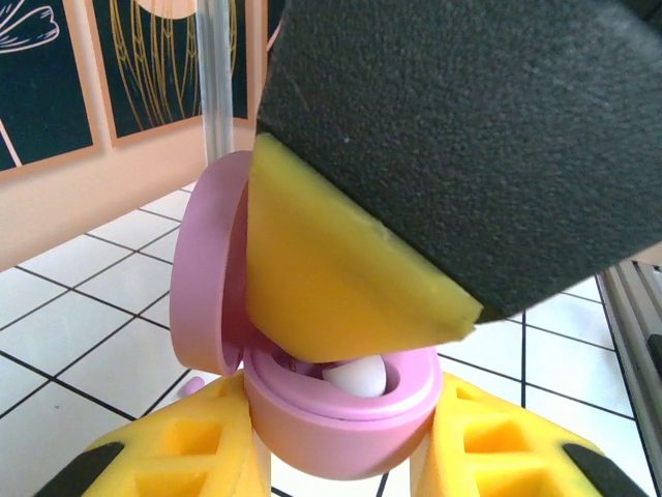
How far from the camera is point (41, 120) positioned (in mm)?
509

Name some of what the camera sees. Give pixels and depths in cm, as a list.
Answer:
- charging case [341,414]: 6.5 cm

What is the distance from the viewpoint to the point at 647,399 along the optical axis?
0.401 meters

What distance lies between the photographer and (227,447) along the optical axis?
61mm

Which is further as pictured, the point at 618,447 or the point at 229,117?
the point at 229,117

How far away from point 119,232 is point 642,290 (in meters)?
0.759

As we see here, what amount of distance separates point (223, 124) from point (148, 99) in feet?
0.570

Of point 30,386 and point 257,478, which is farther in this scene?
point 30,386

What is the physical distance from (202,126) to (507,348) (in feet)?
2.181

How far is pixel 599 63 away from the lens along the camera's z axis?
3.3 cm

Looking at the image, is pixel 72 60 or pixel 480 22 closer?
pixel 480 22

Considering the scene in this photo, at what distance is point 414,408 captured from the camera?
0.069 meters

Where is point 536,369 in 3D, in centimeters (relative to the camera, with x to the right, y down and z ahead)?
(21.7, 12.4, 42.5)

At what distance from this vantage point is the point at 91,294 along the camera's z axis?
0.471 metres

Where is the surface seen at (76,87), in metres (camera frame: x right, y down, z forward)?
(-0.336, -0.217, 0.538)

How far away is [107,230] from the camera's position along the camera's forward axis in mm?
600

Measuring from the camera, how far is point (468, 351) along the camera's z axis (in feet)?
1.441

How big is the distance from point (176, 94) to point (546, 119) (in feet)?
2.557
